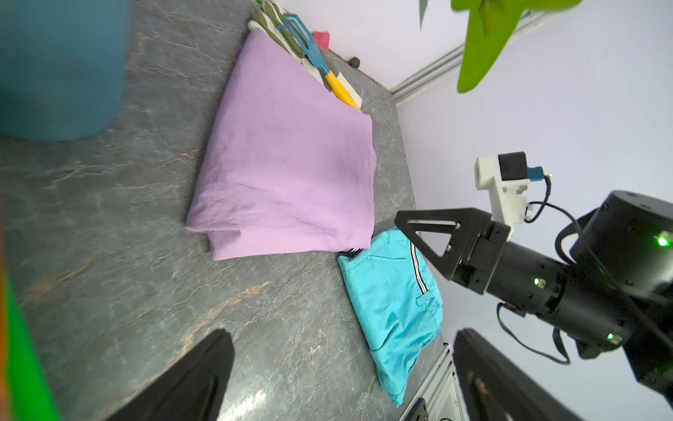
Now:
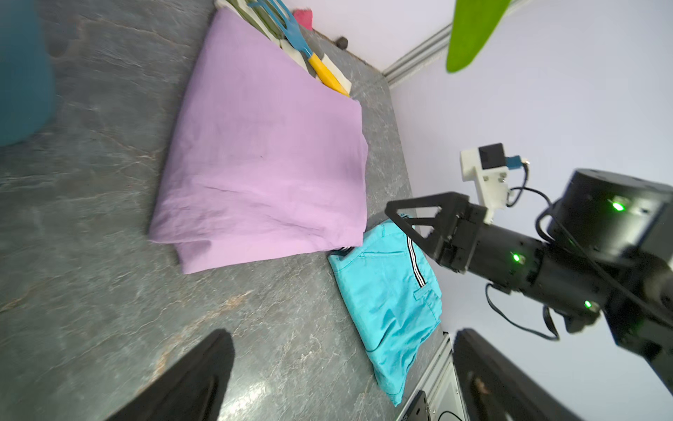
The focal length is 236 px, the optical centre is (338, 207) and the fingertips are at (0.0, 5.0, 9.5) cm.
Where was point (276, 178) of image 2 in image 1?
[295, 180]
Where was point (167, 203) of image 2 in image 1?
[204, 195]
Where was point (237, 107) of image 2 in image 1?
[264, 115]
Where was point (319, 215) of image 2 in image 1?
[332, 217]
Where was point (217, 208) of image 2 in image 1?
[246, 203]
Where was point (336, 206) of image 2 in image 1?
[347, 210]
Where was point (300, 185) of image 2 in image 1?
[316, 188]
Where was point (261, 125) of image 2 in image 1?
[284, 132]
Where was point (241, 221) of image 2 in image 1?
[266, 216]
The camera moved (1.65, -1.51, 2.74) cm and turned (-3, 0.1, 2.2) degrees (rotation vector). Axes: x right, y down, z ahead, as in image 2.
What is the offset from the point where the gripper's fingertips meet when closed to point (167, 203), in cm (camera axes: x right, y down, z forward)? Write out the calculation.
In image 1: (204, 195)
Lens distortion: small
Without the rotation = (204, 195) rotated by (3, -0.1, -2.2) degrees = (202, 188)
Parallax in x = 202 - 167 = 35 px
Pixels from centre = 202 - 338 = -136 px
Depth = (focal length × move right - pixels from centre × move ahead) / parallax = (236 × 1.65 - (-136) × 2.74) / 35 = (389.4 - (-372.64)) / 35 = 762.04 / 35 = 21.8 cm
Right of the camera = (x - centre x) × depth / focal length = (167 - 338) × 21.8 / 236 = -15.8 cm
Down from the camera = (y - centre y) × depth / focal length = (203 - 207) × 21.8 / 236 = -0.4 cm
Offset = (right, down, depth) - fingertips = (-15.8, -0.4, 21.8) - (0.0, 5.0, 9.5) = (-15.8, -5.4, 12.3) cm
Is that point where the fingertips would close? no
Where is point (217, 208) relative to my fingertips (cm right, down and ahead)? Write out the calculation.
In image 1: (246, 203)
Lens distortion: small
Without the rotation = (246, 203) rotated by (3, -0.1, -2.2) degrees = (245, 194)
Parallax in x = 245 - 217 = 28 px
Pixels from centre = 245 - 338 = -93 px
Depth = (focal length × move right - pixels from centre × move ahead) / parallax = (236 × 1.65 - (-93) × 2.74) / 28 = (389.4 - (-254.82)) / 28 = 644.22 / 28 = 23.0 cm
Right of the camera = (x - centre x) × depth / focal length = (217 - 338) × 23.0 / 236 = -11.8 cm
Down from the camera = (y - centre y) × depth / focal length = (208 - 207) × 23.0 / 236 = 0.1 cm
Offset = (right, down, depth) - fingertips = (-11.8, 0.1, 23.0) - (0.0, 5.0, 9.5) = (-11.8, -4.9, 13.5) cm
Is that point where the fingertips would close? no
